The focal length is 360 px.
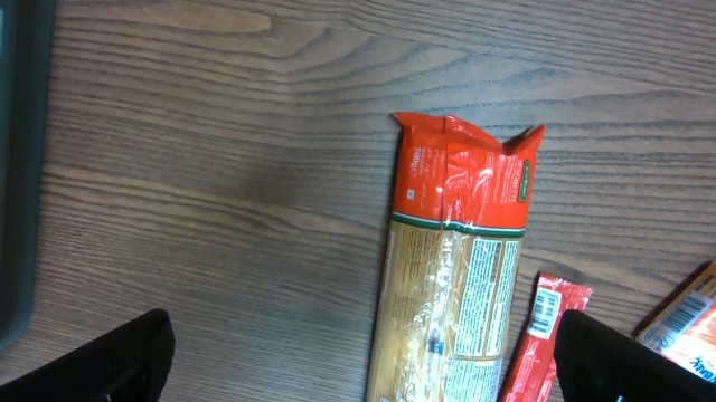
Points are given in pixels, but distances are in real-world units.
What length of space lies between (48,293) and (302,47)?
25.4 centimetres

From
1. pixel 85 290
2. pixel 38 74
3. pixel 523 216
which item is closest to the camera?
pixel 523 216

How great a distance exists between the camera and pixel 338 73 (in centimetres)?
23.7

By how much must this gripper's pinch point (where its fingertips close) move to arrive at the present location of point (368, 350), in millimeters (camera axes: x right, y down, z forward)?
(7, 72, 164)

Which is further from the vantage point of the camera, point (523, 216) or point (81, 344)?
point (81, 344)

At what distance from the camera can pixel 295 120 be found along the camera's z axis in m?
0.241

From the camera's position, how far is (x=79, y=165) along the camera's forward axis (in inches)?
9.80

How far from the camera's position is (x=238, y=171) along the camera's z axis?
0.808ft

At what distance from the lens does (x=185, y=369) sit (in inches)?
10.46

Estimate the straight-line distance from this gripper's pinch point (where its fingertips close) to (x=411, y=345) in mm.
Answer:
145

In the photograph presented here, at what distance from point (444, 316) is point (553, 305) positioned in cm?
8.3

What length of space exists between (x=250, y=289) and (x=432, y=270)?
0.424ft

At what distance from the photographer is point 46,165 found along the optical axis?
0.819 ft

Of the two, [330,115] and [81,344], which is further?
[81,344]

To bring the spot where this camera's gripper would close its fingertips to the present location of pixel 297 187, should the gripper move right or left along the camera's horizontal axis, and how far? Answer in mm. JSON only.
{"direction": "left", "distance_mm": 42}

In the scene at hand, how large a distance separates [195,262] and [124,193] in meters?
0.068

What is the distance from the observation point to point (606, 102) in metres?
0.235

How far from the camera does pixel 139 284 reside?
0.848ft

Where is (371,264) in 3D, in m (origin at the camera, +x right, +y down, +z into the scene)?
(0.008, 0.043, 0.252)

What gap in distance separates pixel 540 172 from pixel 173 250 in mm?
258

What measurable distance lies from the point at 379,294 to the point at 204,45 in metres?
0.201

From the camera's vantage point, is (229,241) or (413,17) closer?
(413,17)

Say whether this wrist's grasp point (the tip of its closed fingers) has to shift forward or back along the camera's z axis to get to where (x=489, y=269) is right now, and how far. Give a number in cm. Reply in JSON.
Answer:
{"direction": "forward", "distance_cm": 11.8}

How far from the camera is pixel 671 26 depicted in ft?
0.750

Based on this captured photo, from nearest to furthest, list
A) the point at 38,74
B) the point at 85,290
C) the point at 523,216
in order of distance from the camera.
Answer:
1. the point at 523,216
2. the point at 38,74
3. the point at 85,290

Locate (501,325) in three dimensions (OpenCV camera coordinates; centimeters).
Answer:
(8.8, 7.7, 22.5)

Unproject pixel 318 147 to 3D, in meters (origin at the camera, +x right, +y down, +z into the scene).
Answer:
(-0.028, -0.036, 0.243)
